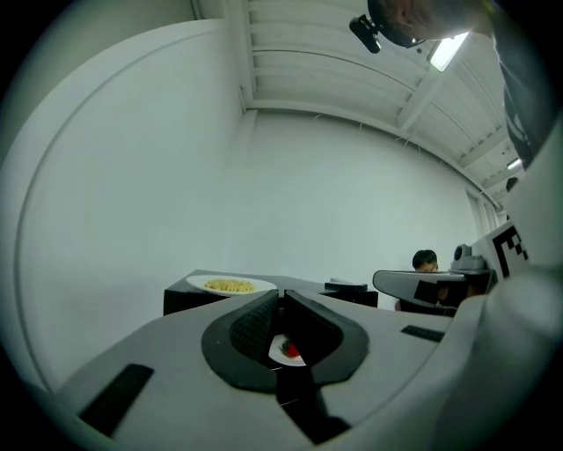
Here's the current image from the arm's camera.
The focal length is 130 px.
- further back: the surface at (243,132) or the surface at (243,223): surface at (243,132)
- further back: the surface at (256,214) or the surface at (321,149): surface at (321,149)
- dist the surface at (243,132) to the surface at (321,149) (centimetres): 76.9
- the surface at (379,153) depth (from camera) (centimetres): 122.0
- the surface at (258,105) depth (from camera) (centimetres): 116.2
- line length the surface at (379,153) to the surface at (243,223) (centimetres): 162.1
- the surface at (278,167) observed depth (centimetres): 108.0
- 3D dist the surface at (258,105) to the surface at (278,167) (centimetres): 86.2
